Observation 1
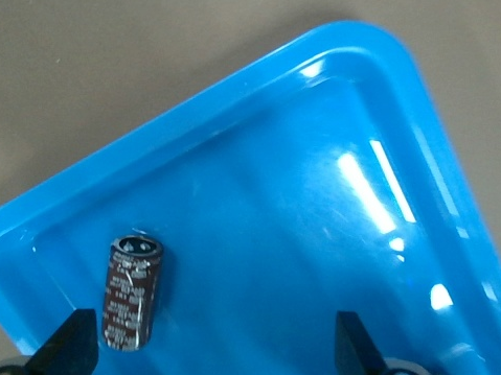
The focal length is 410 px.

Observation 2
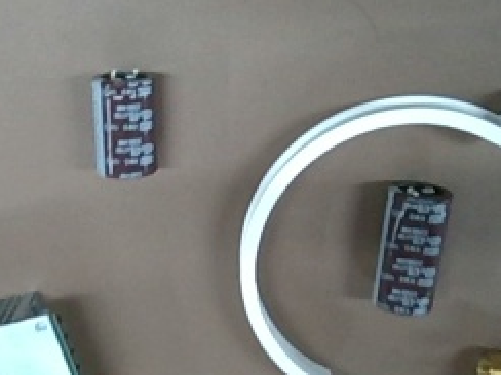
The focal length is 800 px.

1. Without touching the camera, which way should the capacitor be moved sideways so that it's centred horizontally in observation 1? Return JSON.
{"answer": "right"}
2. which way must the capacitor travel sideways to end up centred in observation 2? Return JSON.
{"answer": "left"}
